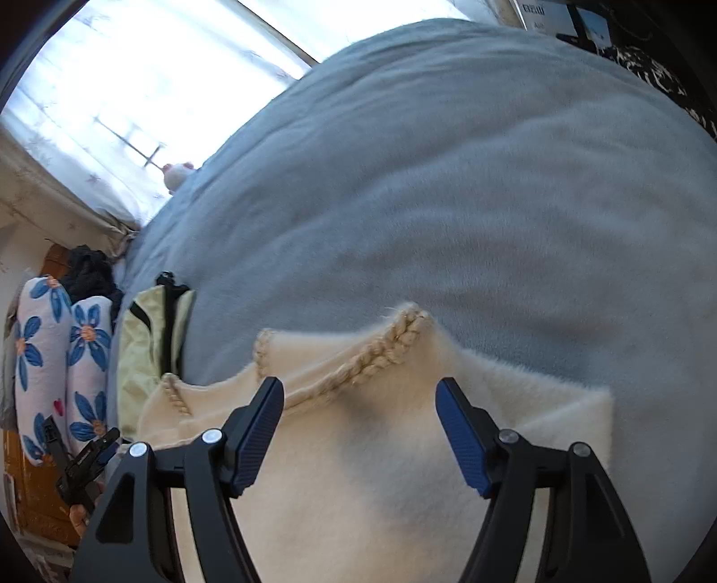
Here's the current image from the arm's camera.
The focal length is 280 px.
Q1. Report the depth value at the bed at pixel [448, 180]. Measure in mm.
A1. 215

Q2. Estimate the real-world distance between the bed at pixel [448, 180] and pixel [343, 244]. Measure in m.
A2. 0.114

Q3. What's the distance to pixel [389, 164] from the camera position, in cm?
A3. 26.2

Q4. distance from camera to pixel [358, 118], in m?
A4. 0.325

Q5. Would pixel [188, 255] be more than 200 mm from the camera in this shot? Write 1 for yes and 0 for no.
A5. 1

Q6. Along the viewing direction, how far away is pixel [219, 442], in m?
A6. 0.068

